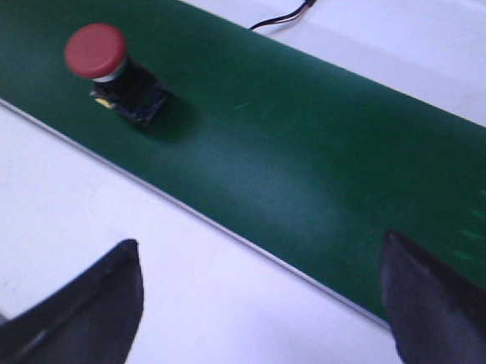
[request] How far forward is the red button near (95,50), measured from the fingertips along where the gripper points (centimeters)?
[reply] approx. 15 centimeters
[request] How far forward is the green conveyor belt near (309,158), measured from the fingertips along where the gripper points (centimeters)?
[reply] approx. 17 centimeters
[request] What's the sideways correction so the jaws line up with the red button near (95,50) (centimeters)?
[reply] left: 10 centimeters
[request] Operator here: in the gripper camera, should I jog up or down to aim at the red button near (95,50)?
[reply] up
[request] hand lined up w/ the green conveyor belt near (309,158) to within 2.2 centimeters?
[reply] no
